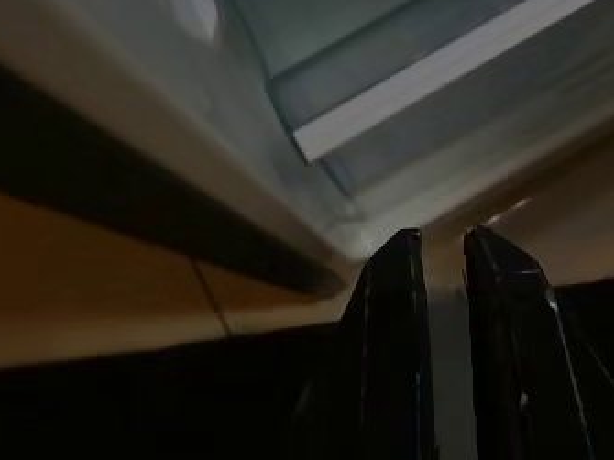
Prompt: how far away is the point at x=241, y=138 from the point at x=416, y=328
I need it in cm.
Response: 12.8 cm

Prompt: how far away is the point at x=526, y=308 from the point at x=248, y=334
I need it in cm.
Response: 47.0 cm

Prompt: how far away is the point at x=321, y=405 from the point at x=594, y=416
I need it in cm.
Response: 2.8 cm

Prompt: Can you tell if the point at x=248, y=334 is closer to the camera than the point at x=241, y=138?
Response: no

